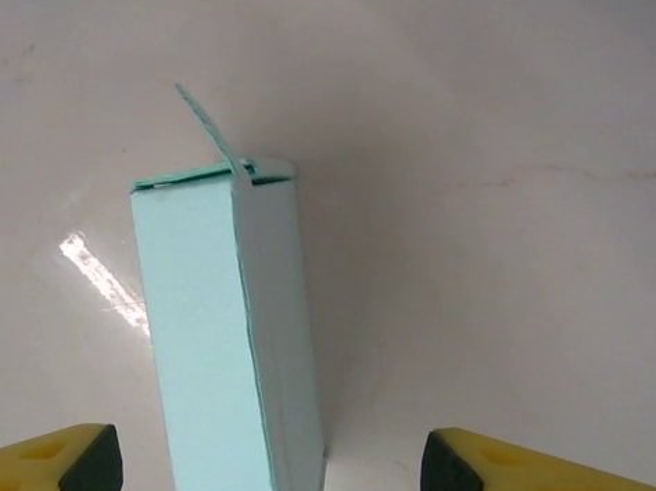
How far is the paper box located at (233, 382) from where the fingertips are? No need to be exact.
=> 81 mm
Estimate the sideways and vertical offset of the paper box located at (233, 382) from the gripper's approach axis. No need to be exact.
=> 12 mm to the left / 42 mm down
